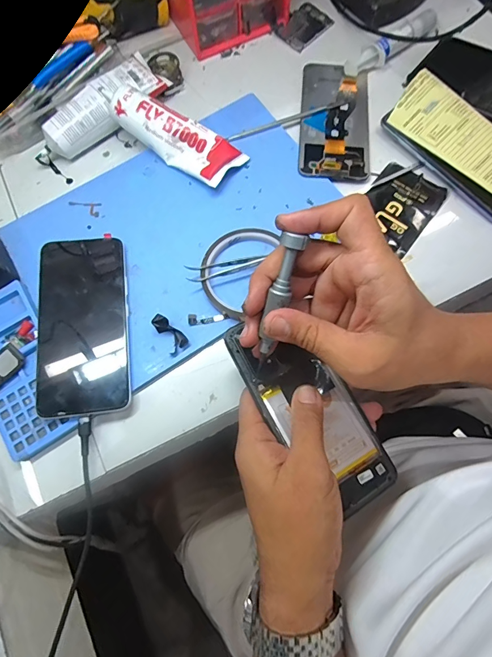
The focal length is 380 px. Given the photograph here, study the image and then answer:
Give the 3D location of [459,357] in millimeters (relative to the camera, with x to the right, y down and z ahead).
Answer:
(134, 18, 237)

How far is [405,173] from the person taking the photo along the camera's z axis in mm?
399

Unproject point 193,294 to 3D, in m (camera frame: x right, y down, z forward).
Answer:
(-0.049, -0.032, 0.356)

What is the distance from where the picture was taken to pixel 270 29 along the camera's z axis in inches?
18.45

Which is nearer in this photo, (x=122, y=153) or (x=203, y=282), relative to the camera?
(x=203, y=282)

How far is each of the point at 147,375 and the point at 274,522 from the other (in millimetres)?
167

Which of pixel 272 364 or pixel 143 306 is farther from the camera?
pixel 143 306

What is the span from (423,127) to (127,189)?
0.31 metres

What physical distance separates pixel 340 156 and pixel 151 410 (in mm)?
316

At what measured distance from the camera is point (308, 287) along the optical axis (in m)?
0.26

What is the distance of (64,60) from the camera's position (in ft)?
1.41

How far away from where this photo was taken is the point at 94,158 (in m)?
0.42

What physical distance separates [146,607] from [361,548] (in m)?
0.89

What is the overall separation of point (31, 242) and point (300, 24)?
0.41 metres

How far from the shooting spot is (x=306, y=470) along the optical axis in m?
0.23

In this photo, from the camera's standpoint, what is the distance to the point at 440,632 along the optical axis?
221mm

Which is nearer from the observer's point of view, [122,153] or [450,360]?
[450,360]

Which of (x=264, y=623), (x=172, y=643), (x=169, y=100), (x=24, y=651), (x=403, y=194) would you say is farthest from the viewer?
(x=172, y=643)

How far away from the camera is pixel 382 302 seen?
213 millimetres

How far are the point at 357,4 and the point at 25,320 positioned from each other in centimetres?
53.1

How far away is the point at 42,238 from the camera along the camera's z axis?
0.38 metres

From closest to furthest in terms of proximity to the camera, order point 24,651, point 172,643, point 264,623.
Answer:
point 264,623
point 24,651
point 172,643

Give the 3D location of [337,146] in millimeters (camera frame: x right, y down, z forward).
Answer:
(97, -192, 399)
